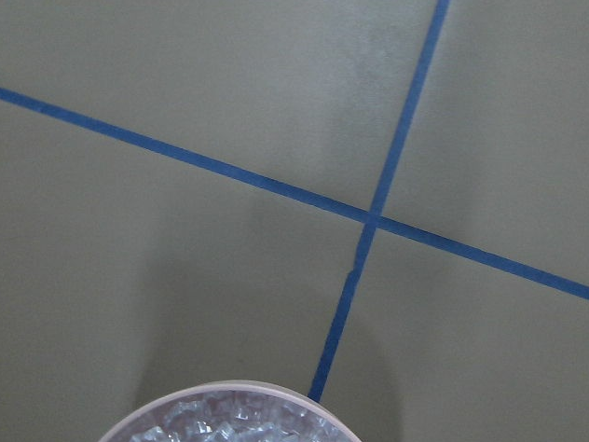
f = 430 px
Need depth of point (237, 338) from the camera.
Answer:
33.9 cm from the camera.
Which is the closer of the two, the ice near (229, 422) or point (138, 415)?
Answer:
That's point (138, 415).
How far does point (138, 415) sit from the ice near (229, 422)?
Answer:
Close to 7.1 cm.
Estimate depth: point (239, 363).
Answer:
33.7 cm, roughly.
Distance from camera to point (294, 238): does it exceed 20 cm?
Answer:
yep
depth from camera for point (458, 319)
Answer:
Point (458, 319) sits about 33.8 cm away.
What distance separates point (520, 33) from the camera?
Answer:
Approximately 36.0 cm.
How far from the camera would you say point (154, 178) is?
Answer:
Roughly 35.2 cm.
